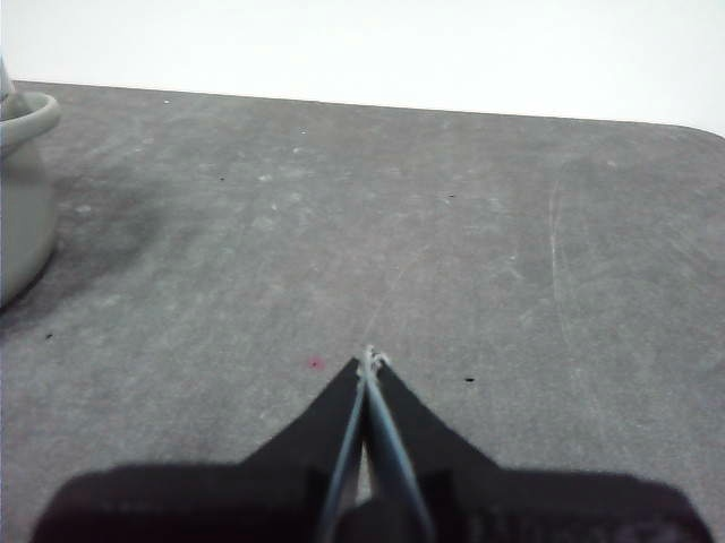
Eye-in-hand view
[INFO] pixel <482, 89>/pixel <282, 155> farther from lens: pixel <482, 89>
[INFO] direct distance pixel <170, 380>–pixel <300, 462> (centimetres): 23
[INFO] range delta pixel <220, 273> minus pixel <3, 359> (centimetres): 8
